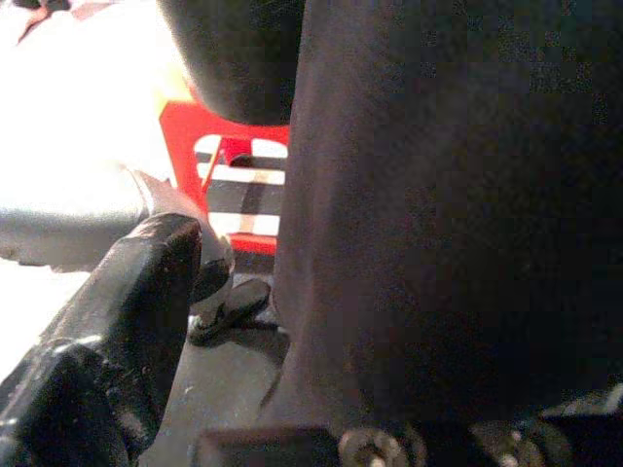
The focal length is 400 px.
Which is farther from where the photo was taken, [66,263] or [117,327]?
[66,263]

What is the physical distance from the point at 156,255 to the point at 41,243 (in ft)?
0.906

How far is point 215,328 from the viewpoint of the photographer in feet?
2.571

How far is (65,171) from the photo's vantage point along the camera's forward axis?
0.967 ft

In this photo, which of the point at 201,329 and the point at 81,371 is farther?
the point at 201,329

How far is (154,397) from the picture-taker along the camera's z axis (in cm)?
6.3

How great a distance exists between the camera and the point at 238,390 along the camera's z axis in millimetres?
722

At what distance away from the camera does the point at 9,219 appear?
0.276 meters

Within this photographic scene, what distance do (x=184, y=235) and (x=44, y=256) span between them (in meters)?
0.271

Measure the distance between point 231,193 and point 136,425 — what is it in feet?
2.778

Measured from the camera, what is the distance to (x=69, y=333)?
57mm

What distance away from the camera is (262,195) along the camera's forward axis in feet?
2.891

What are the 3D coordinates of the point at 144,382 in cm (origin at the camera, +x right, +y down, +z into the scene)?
(-2.7, 2.5, 6.4)

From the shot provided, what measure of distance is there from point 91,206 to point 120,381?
0.886 ft

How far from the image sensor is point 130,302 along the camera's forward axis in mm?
62

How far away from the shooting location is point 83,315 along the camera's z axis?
6.1 centimetres

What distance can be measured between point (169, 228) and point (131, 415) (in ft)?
0.135

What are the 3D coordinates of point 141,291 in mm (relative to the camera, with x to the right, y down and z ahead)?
(-28, 10, 65)

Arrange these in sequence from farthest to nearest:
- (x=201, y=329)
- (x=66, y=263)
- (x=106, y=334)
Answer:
(x=201, y=329) → (x=66, y=263) → (x=106, y=334)

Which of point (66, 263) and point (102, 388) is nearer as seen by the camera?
point (102, 388)

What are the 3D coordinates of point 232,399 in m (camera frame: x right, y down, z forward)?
(-0.145, 0.306, 0.715)

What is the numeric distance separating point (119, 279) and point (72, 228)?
0.264 m

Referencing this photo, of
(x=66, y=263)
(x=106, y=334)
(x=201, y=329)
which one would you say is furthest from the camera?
(x=201, y=329)
